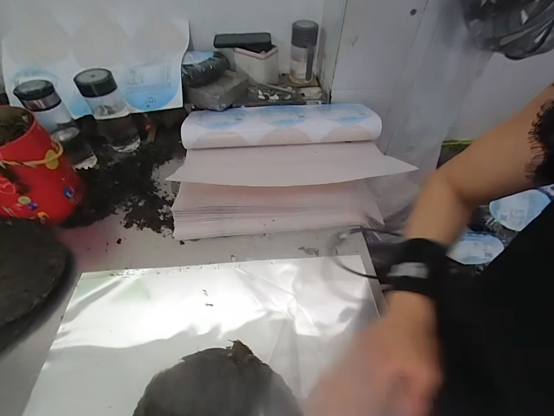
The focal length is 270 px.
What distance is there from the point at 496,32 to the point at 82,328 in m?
1.02

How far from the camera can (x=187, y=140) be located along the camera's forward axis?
670 millimetres

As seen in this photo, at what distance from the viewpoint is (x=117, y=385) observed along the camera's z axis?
0.38 metres

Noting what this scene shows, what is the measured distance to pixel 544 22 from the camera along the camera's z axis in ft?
1.74

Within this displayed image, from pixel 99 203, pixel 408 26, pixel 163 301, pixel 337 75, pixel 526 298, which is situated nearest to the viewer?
pixel 526 298

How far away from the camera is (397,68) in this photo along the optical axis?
800mm

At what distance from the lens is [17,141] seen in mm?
457

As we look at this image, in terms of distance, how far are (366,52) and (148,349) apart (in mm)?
827

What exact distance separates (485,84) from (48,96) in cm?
112.8

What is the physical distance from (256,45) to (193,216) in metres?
0.54

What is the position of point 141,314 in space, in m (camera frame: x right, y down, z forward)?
(-0.217, 0.171, 0.435)

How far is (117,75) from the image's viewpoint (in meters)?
0.69

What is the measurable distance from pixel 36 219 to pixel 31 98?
23.0cm

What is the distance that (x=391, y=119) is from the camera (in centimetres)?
87.7

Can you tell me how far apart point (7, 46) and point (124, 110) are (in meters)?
0.37

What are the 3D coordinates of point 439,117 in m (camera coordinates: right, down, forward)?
(0.543, -0.303, 0.909)

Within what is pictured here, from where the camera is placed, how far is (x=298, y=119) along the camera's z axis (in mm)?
692

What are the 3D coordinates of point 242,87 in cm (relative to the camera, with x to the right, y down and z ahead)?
(-9.6, -33.9, 76.5)

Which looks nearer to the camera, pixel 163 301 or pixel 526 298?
pixel 526 298

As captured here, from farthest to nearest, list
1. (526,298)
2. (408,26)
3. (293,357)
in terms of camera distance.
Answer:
(408,26) → (293,357) → (526,298)

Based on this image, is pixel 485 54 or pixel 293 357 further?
pixel 485 54

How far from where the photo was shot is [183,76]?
2.291 ft

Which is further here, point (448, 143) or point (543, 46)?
point (448, 143)
